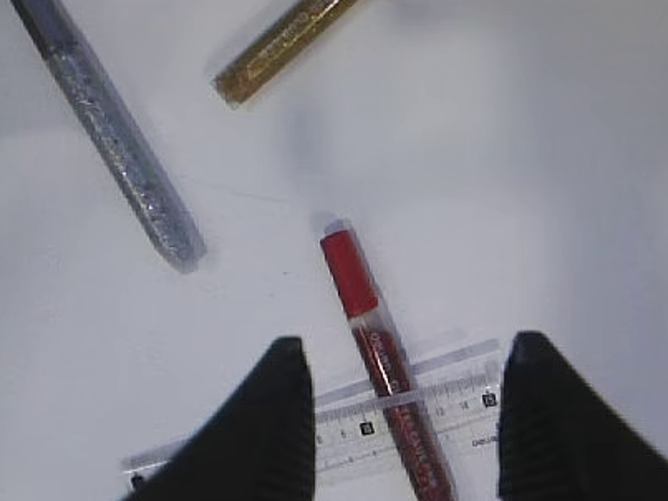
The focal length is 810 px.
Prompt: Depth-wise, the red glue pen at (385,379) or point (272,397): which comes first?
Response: Point (272,397).

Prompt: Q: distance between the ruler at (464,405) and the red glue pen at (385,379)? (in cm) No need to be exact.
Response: Roughly 3 centimetres.

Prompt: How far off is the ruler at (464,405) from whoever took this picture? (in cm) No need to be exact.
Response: Roughly 32 centimetres.

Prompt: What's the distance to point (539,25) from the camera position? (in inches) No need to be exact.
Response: Roughly 12 inches.

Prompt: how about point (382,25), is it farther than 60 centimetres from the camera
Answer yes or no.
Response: No.

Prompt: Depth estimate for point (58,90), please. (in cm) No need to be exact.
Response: Roughly 33 centimetres.

